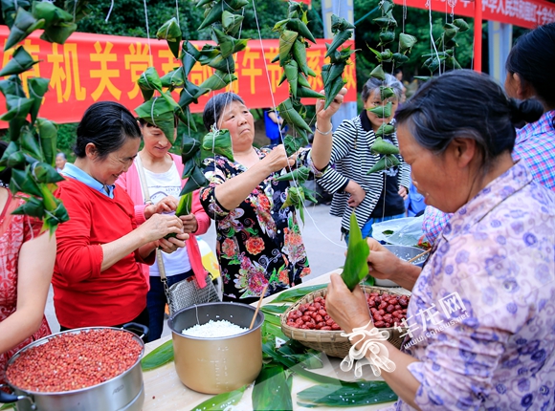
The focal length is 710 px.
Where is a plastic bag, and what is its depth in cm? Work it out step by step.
Position in the image: (399, 230)
Endpoints: (372, 232), (421, 229)
Apparent size = √((421 - 372)² + (232 - 229)²) = 49 px
Actual size ≈ 19.9 cm
Distance from the camera = focal length · actual size / apparent size = 710 · 19.9 / 49 = 288.3 cm
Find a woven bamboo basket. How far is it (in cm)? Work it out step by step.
Position in the image: (333, 336)
Endpoints: (283, 331), (405, 328)
Apparent size = √((405 - 283)² + (331 - 328)²) = 122 px
Actual size ≈ 35.3 cm
Distance from the camera = focal length · actual size / apparent size = 710 · 35.3 / 122 = 205.4 cm
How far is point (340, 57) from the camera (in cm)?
224.9
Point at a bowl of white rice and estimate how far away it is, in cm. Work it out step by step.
Position in the image: (216, 346)
Endpoints: (173, 349), (261, 342)
Apparent size = √((261 - 173)² + (349 - 342)²) = 88 px
Actual size ≈ 24.1 cm
Distance from the camera = focal length · actual size / apparent size = 710 · 24.1 / 88 = 194.4 cm
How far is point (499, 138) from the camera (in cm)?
164.4
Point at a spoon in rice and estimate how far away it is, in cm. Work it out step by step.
Position in the image: (258, 306)
Endpoints: (250, 329), (267, 284)
Apparent size = √((267 - 250)² + (329 - 284)²) = 48 px
Actual size ≈ 13.1 cm
Distance from the camera = focal length · actual size / apparent size = 710 · 13.1 / 48 = 193.8 cm
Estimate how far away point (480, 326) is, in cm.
154.0
